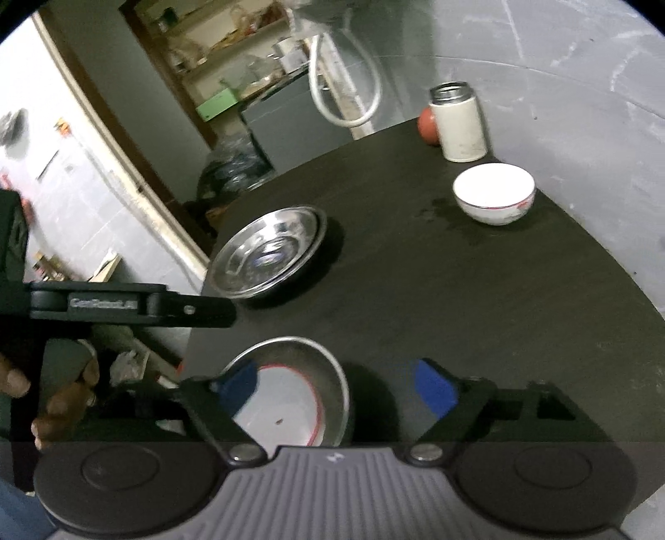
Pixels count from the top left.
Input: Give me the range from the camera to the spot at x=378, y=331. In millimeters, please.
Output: 263 mm
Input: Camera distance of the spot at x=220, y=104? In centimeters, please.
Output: 158.0 cm
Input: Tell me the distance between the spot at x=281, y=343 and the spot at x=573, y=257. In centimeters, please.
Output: 26.2 cm
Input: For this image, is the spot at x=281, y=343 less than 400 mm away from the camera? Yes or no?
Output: yes
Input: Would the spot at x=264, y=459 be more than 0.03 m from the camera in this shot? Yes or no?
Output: yes
